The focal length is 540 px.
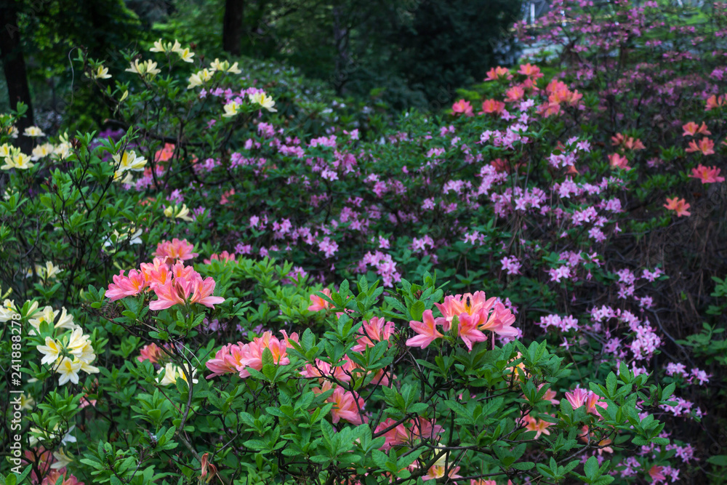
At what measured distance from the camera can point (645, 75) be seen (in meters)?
3.79

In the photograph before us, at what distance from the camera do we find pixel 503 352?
128cm

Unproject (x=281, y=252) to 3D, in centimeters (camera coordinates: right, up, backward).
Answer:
(-42, -5, -278)

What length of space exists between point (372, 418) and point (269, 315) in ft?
1.75

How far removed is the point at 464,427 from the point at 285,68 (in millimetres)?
6579

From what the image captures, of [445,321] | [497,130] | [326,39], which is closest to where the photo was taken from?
[445,321]

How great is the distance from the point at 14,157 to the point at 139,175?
2.33 ft

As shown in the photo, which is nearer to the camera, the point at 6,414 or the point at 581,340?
the point at 6,414

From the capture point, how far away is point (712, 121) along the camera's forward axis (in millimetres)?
3551

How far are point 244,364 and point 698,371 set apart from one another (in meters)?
2.21

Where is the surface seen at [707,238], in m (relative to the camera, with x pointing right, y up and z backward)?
(1.92, 0.02, -2.99)

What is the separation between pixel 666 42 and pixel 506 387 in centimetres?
425

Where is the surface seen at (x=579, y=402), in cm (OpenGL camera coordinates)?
(58, -43, -143)

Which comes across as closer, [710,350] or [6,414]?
[6,414]

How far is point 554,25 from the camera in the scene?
174 inches

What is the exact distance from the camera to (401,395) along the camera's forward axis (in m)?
1.25

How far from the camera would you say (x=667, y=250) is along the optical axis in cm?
303

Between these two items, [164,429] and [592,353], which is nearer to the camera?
[164,429]

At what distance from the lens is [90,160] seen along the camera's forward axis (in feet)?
6.70

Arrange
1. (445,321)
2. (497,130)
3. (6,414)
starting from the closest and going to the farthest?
(445,321)
(6,414)
(497,130)

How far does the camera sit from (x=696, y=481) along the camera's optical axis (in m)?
2.78

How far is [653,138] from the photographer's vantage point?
373cm

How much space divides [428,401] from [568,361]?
1.33 m
